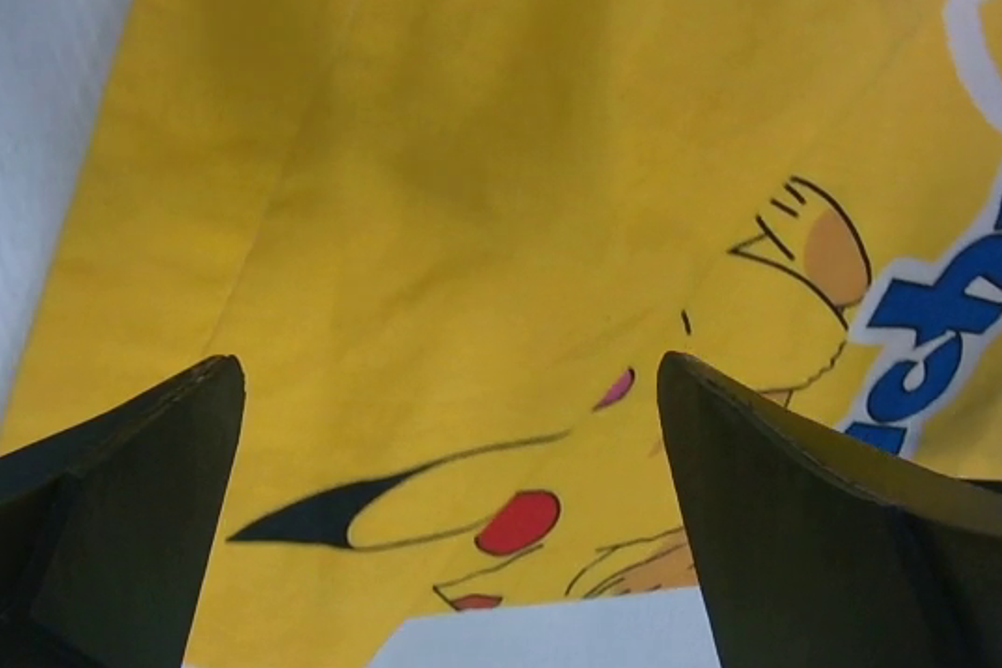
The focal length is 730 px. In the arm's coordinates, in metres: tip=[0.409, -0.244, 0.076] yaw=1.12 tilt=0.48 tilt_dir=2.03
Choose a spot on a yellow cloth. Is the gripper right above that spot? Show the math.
Yellow cloth: pixel (484, 120)
Spot straight below the gripper: (384, 258)
Error right in the image ~ 0.027 m
Error up in the image ~ 0.036 m
Image right, in the arm's axes = (cos(yaw), sin(yaw)) = (cos(1.12), sin(1.12)) = (0.436, 0.900)
Image up, in the arm's axes = (-sin(yaw), cos(yaw)) = (-0.900, 0.436)
Move = error right * image right + error up * image up = 0.027 * (0.436, 0.900) + 0.036 * (-0.900, 0.436) = (-0.021, 0.040) m
New position = tip + move = (0.409, -0.244) + (-0.021, 0.040) = (0.388, -0.204) m
Length of the move = sqrt((-0.021)**2 + 0.040**2) = 0.045 m
Lined up (within 0.02 m)? 0.045 >= 0.02, so no
